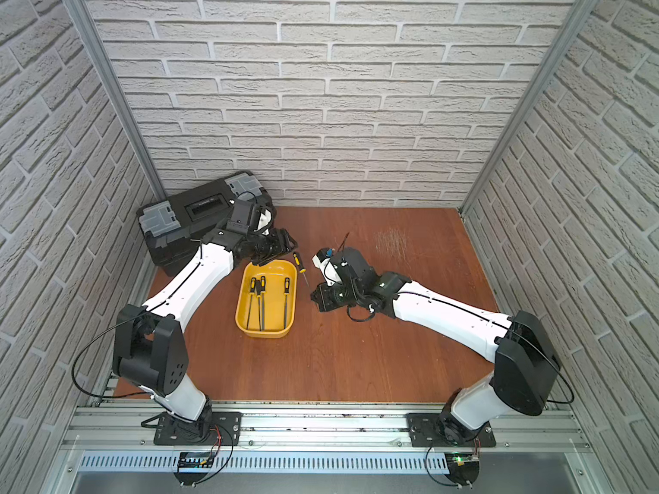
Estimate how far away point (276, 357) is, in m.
0.87
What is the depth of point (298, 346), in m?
0.89
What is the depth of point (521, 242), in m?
0.95
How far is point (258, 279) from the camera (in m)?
1.01
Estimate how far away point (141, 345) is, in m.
0.48
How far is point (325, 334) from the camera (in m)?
0.91
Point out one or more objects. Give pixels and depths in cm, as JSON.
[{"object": "aluminium mounting rail frame", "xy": [280, 426], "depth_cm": 77.2}]
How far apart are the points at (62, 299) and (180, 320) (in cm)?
45.1
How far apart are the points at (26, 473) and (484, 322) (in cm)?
93.1
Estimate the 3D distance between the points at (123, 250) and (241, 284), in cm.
39.1
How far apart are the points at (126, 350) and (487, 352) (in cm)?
53.6
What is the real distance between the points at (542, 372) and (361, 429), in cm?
45.8
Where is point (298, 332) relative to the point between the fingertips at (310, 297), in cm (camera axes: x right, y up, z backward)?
-3.4, -11.8, -8.4
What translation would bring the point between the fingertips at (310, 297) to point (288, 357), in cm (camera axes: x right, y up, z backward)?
-6.2, -17.4, -4.4
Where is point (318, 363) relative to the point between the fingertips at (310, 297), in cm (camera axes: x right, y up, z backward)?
2.1, -18.8, -3.6
